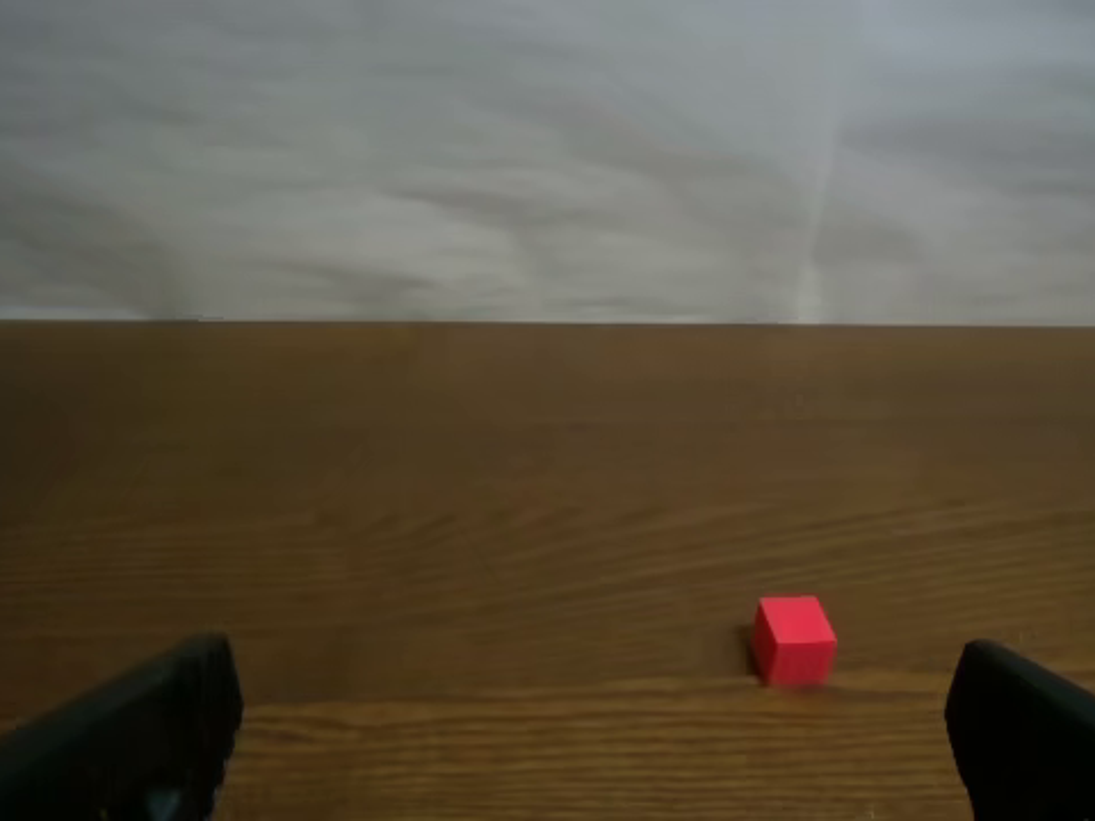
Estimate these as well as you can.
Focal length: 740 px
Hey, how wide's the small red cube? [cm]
Approx. 3.4 centimetres
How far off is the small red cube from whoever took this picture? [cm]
Approx. 30.3 centimetres
